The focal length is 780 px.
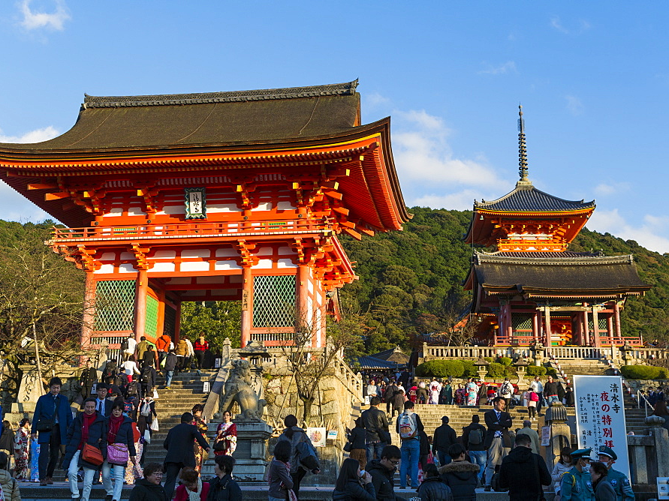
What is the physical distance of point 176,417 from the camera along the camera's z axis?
59.9 ft

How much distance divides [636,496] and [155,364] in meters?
13.9

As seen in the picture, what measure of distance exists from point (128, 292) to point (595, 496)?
19.8m

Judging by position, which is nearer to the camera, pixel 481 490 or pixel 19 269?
pixel 481 490

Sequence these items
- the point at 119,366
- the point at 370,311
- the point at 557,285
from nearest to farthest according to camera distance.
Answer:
the point at 119,366, the point at 557,285, the point at 370,311

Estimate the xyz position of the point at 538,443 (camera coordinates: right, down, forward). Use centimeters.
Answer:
(364, 345, 1383)

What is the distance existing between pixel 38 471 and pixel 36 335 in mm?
8432

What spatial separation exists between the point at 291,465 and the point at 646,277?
225 ft

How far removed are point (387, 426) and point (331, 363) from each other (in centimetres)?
733

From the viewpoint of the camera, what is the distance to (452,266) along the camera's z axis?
79.6 m

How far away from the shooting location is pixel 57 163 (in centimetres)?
2476

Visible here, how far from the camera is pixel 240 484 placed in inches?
482

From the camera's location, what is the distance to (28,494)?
11594 mm

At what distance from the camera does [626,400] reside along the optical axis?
81.3ft

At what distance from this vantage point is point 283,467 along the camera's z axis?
8354mm

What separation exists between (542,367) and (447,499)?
24.5 meters

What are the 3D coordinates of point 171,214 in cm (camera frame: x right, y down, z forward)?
(-554, -124, 2644)

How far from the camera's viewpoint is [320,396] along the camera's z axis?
64.9ft

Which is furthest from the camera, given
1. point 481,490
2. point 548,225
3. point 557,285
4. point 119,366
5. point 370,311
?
point 370,311

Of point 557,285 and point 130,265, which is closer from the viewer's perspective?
point 130,265

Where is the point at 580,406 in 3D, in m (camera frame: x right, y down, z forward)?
(3.77, 2.40, 11.92)

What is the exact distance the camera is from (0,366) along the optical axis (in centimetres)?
2030

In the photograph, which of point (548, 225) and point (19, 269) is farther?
point (548, 225)
